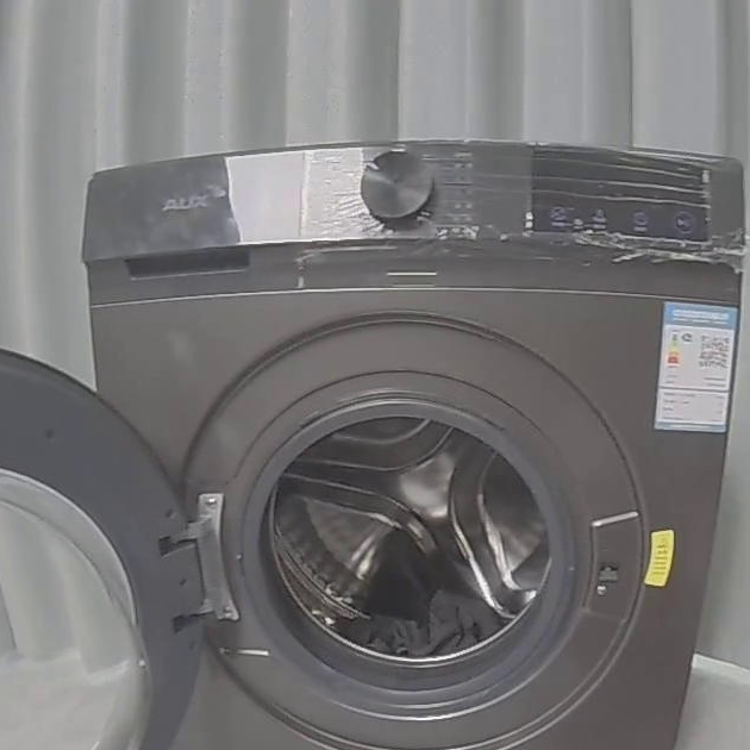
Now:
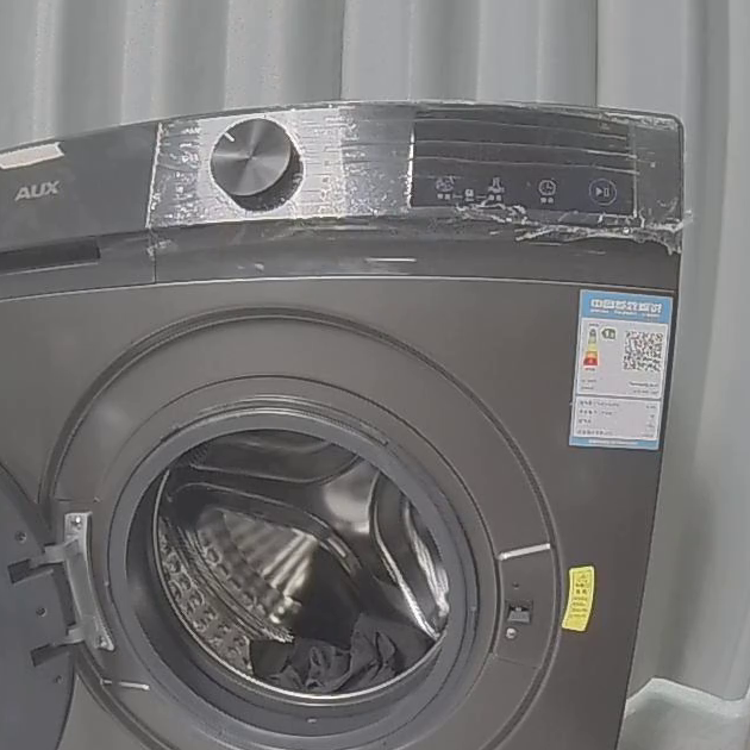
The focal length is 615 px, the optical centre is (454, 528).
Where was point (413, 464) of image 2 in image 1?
[525, 445]
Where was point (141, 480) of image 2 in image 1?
[278, 463]
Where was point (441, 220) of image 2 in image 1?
[555, 244]
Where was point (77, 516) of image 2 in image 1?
[211, 497]
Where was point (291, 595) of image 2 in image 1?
[360, 579]
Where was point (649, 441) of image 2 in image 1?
[718, 425]
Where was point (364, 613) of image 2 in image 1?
[440, 590]
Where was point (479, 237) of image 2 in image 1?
[585, 258]
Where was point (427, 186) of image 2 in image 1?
[544, 215]
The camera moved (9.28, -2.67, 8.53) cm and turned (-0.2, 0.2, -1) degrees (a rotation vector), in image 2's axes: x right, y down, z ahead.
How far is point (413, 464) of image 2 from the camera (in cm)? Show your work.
Match in image 1: (525, 445)
Lens distortion: small
Corrected for the turn = (525, 445) rotated by (0.2, -0.2, 1) degrees = (524, 444)
Parallax in x = 524 − 413 = 111 px
Pixels from centre = 524 − 454 = 70 px
Depth = (focal length × move right − pixels from centre × move ahead) / parallax = (615 × 9.28 − 70 × 8.53) / 111 = (5707.2 − 597.1) / 111 = 5110.1 / 111 = 46.0 cm
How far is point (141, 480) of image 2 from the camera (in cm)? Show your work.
Match in image 1: (278, 463)
Lens distortion: too large to triangulate
Depth ≈ 47.1 cm
